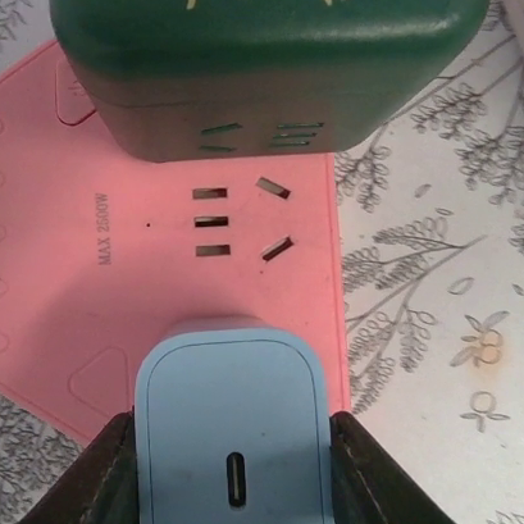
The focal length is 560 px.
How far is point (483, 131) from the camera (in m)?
0.15
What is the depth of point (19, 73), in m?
0.12
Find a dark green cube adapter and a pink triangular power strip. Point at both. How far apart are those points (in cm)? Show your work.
Dark green cube adapter: at (250, 45), depth ≈ 6.7 cm
Pink triangular power strip: at (27, 245), depth ≈ 12.0 cm
Offset in the image plane ≈ 5.2 cm
Depth offset = 12.0 − 6.7 = 5.3 cm
Total distance = √(offset in the image plane² + depth offset²) = √(5.2² + 5.3²) = 7.4 cm
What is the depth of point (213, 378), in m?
0.08
